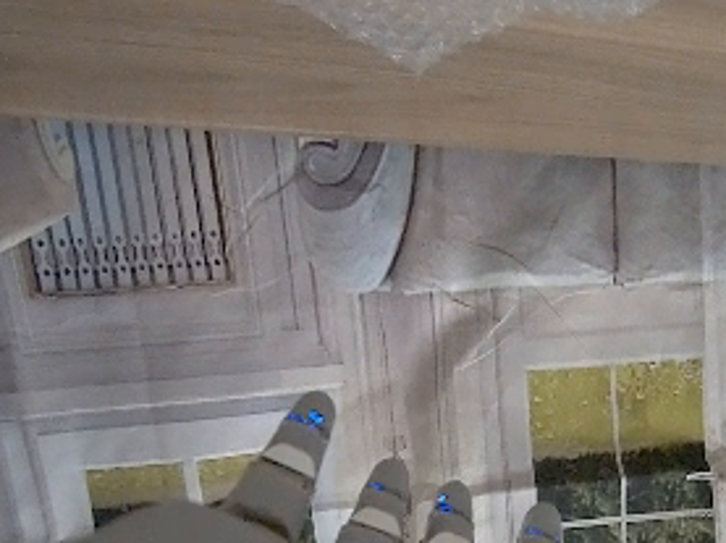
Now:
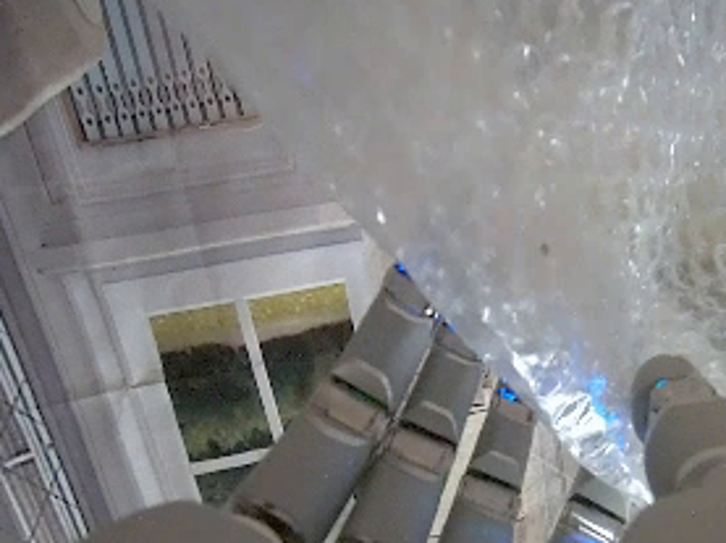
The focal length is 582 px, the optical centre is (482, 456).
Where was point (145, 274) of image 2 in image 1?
[86, 427]
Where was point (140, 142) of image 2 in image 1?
[99, 297]
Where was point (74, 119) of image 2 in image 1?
[30, 270]
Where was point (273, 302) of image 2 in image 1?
[225, 465]
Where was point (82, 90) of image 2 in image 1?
[43, 242]
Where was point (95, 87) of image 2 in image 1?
[58, 241]
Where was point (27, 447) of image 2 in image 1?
out of view
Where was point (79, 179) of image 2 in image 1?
[26, 329]
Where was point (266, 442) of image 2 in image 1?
out of view
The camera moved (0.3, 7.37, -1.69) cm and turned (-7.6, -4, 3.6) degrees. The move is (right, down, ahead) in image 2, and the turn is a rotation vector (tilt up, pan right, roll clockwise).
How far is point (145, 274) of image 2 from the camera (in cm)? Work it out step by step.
Match in image 1: (86, 427)
Lens distortion: small, but non-square pixels can throw off triangulation
Depth ≈ 46.6 cm
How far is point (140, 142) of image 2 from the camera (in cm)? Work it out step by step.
Match in image 1: (99, 297)
Lens distortion: small, but non-square pixels can throw off triangulation
Depth ≈ 44.0 cm
